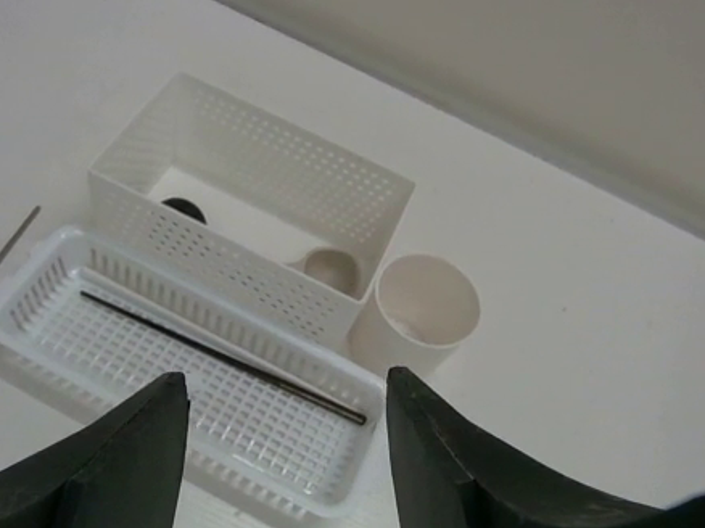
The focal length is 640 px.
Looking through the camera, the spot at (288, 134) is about 19.0 in away.
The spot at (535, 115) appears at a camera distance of 27.0 in.
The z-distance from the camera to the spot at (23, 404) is 15.9 in.
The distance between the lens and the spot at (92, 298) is 17.8 in.
